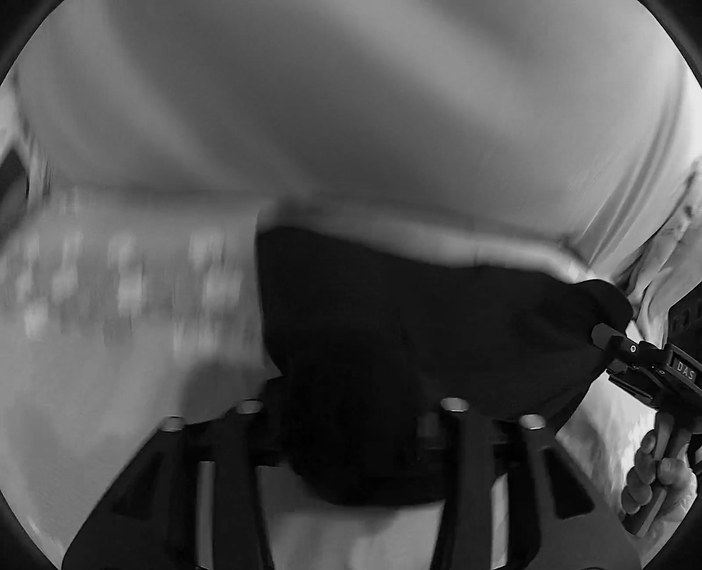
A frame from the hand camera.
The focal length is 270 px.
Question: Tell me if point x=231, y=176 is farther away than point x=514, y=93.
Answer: yes

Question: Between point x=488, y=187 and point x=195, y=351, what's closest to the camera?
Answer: point x=195, y=351

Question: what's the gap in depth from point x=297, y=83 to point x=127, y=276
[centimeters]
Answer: 2.8cm

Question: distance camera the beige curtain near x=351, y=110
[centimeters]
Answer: 18.2cm

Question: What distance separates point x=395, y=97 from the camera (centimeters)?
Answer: 16.8cm

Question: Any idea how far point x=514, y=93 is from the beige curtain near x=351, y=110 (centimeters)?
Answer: 15.0cm

